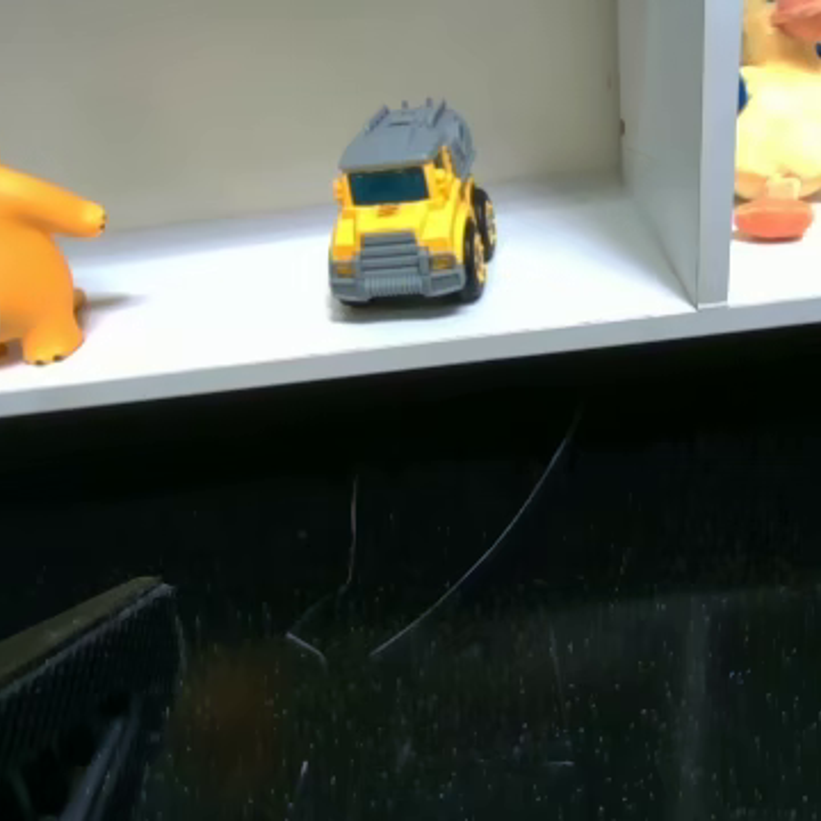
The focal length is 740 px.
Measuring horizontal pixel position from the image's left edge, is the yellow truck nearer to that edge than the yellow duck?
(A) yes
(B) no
A
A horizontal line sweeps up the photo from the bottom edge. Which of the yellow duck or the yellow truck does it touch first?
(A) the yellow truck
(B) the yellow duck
A
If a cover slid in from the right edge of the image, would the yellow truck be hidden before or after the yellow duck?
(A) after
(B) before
A
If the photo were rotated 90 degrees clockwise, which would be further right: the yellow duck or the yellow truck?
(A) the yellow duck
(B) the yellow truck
A
